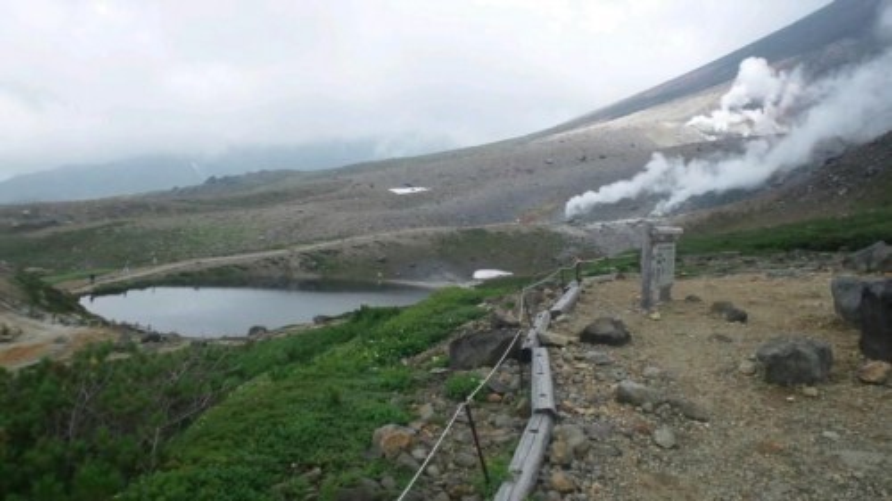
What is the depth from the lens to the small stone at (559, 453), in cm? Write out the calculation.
Opposite edges: (561, 440), (561, 466)
Physical size across the view ≈ 27.1 cm
Size in the image = 466 − 440 = 26 px
Focal length ≈ 700 px
Distance = focal length × physical size / size in the image = 700 × 27.1 / 26 = 729.6 cm
